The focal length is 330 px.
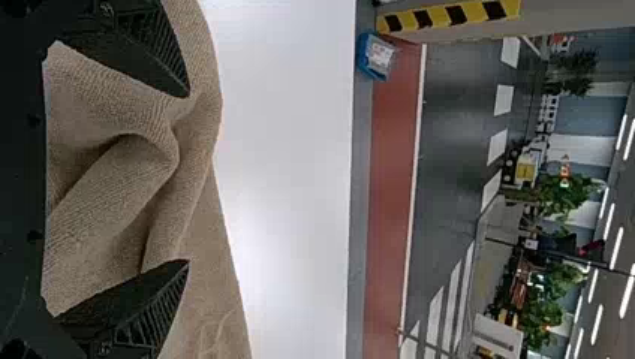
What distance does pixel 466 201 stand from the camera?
5001 mm

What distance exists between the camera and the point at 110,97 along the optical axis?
23.0 cm

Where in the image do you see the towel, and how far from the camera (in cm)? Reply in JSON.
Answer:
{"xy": [113, 180], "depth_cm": 23.8}

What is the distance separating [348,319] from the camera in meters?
2.42

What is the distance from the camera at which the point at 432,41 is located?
8.233 ft

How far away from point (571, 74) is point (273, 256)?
45.398 feet

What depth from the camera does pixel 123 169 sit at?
0.792 ft

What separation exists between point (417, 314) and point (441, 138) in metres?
2.07

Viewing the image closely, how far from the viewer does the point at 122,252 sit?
26.7 cm

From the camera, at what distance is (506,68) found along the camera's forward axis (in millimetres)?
6175

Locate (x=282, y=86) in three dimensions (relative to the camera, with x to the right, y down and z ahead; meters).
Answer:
(-0.042, -0.111, 0.390)

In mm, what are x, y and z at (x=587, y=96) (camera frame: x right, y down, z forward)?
(8830, -2673, 10489)

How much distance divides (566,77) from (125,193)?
1395.8 cm

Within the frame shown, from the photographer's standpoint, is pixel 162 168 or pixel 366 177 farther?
pixel 366 177

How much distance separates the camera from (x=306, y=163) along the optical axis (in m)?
0.45

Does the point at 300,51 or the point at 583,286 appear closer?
the point at 300,51

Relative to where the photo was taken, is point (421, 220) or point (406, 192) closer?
point (406, 192)

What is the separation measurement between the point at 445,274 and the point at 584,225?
330.55 inches
